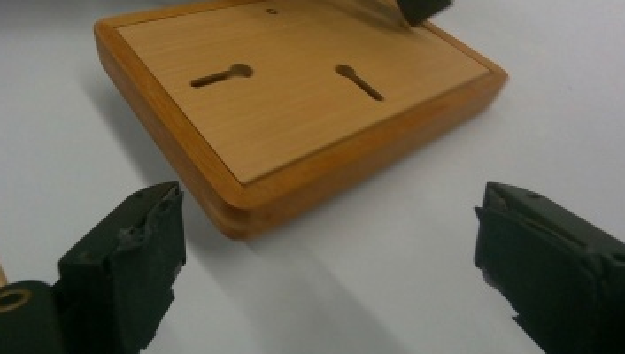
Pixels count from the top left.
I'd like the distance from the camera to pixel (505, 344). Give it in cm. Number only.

13.8

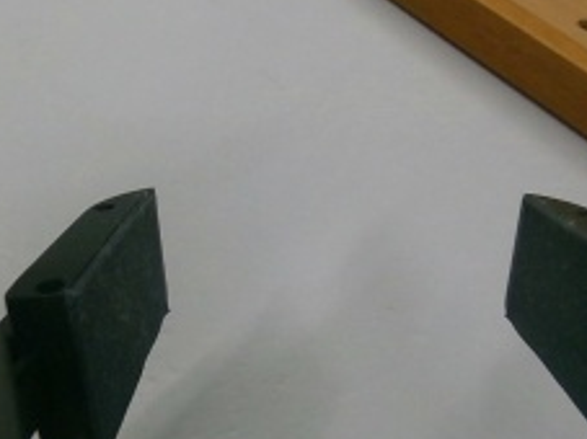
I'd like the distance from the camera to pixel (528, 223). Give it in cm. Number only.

9.9

